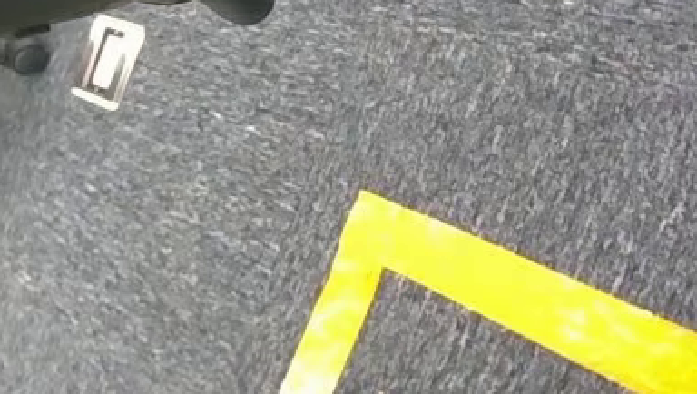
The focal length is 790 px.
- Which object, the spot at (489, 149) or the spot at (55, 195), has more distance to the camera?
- the spot at (55, 195)
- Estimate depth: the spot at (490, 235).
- about 0.648 m
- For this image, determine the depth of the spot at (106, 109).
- about 1.011 m
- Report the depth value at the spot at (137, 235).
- about 0.928 m
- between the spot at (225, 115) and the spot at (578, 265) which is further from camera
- the spot at (225, 115)
